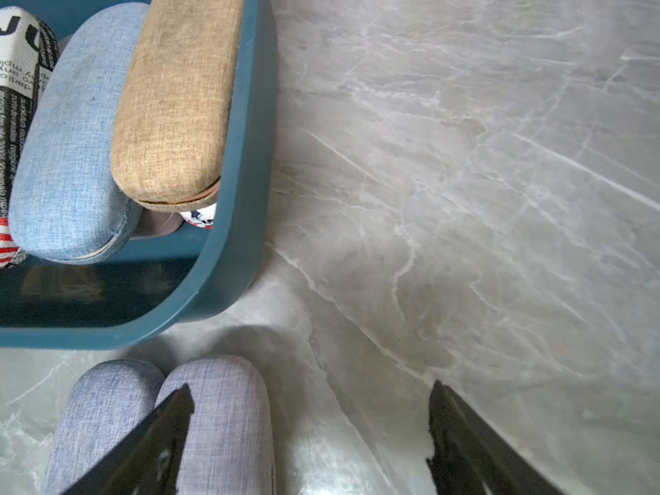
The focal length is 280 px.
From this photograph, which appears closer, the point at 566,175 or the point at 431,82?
the point at 566,175

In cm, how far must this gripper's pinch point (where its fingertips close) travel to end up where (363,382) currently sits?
6.1

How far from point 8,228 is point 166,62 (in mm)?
124

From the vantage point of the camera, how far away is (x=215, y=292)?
114mm

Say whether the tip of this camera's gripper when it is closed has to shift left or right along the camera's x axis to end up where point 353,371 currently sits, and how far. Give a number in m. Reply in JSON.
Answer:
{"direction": "right", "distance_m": 0.020}

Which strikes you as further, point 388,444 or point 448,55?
point 448,55

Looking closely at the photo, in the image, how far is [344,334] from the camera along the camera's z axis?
155 millimetres

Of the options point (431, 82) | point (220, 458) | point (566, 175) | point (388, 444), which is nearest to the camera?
point (220, 458)

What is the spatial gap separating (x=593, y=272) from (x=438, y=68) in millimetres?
139

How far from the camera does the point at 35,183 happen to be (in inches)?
4.83

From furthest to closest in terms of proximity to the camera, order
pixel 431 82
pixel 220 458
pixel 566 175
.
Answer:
1. pixel 431 82
2. pixel 566 175
3. pixel 220 458

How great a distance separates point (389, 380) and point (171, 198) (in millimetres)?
134

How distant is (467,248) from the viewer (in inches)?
6.20

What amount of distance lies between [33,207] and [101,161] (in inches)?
1.49

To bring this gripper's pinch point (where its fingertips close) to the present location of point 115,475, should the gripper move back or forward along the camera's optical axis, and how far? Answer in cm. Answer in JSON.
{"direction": "back", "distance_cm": 3.8}

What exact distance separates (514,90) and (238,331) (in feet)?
0.70

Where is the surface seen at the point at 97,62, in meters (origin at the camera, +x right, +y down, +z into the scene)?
(-0.129, -0.095, 0.142)

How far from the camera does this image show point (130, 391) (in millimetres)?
134

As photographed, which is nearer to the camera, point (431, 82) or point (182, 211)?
point (182, 211)

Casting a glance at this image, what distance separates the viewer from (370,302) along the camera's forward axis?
15.7 cm

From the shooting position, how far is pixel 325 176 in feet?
0.59

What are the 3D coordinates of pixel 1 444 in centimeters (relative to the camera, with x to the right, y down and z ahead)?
(-22.3, 12.5, 16.8)

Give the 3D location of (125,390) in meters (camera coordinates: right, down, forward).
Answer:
(-0.106, 0.069, 0.134)

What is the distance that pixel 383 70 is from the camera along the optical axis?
0.20 meters

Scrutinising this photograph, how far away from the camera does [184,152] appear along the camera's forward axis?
111mm

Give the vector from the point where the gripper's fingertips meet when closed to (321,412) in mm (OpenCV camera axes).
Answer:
(4, 31, 52)

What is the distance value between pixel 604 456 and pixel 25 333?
246 mm
